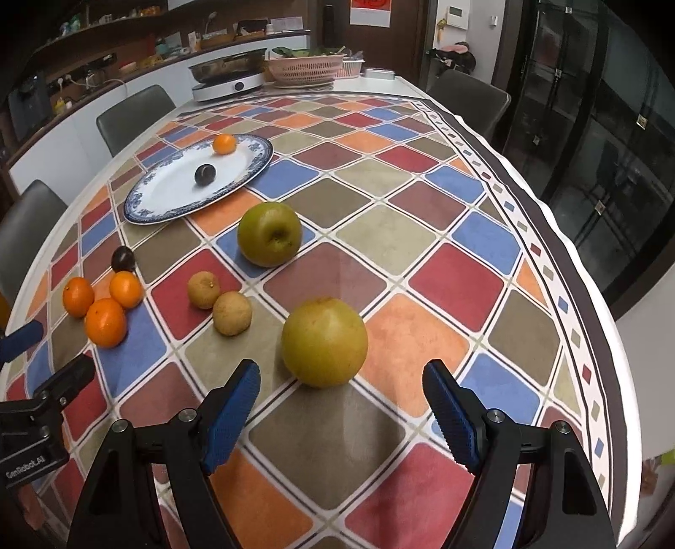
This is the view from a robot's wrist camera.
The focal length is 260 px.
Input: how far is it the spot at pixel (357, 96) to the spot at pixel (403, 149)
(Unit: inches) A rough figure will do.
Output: 13 in
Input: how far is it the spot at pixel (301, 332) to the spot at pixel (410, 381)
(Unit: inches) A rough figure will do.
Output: 3 in
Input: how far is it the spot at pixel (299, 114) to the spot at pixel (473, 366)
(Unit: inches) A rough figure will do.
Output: 20 in
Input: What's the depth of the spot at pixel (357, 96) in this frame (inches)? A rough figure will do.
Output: 20 in
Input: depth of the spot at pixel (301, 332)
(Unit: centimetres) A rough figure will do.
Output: 12 cm
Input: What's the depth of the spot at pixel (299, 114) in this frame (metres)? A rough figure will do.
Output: 0.41 m
